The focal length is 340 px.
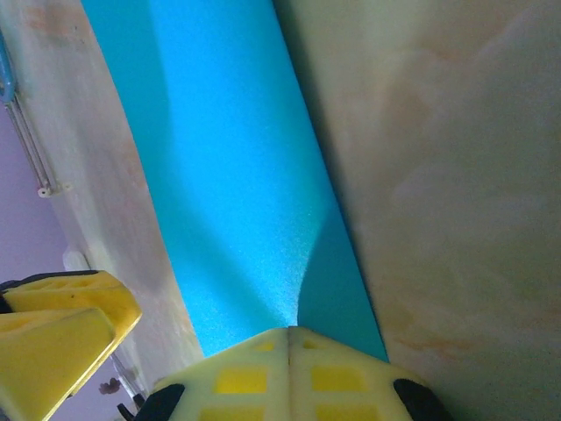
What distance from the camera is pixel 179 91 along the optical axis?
0.09m

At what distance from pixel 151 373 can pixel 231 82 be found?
344mm

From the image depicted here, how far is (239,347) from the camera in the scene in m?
0.08

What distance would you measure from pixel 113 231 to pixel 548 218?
247 millimetres

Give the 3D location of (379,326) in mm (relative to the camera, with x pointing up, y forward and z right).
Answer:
(-23, 68, 20)

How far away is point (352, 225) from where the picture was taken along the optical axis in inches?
2.55

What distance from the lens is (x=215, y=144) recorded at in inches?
3.41

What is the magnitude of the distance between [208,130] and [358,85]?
4.5 centimetres

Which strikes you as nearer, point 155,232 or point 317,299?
point 317,299

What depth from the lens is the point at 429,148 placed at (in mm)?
49

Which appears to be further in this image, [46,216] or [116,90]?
[46,216]

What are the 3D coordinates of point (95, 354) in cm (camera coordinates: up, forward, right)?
(-5.4, 12.8, -7.1)

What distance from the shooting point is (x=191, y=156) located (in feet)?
0.33

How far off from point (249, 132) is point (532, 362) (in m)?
0.06

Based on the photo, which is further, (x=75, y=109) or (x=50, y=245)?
(x=50, y=245)

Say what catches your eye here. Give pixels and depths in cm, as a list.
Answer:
- paper [228,174]: 8.7 cm

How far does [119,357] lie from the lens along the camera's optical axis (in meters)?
0.54

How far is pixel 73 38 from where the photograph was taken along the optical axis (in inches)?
6.26
